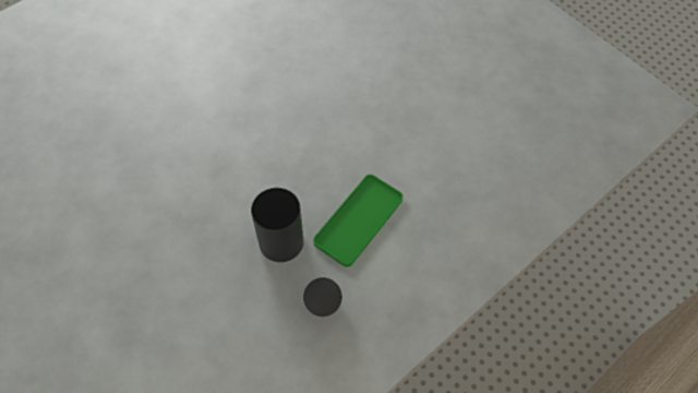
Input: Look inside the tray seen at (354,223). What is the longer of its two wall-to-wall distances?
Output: 0.152 meters
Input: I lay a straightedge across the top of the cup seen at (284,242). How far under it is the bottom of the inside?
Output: 0.106 meters
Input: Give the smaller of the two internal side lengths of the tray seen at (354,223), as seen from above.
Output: 0.068 meters
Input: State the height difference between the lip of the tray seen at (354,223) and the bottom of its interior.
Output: 0.009 meters
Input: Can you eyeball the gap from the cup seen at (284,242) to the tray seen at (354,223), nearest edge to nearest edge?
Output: 0.015 meters
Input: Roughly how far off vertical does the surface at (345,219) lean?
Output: 90°
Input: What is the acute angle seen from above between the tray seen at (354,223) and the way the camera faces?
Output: 35°
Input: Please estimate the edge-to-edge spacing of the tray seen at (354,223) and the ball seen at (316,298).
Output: 0.042 meters
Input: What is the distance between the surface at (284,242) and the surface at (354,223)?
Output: 0.139 meters
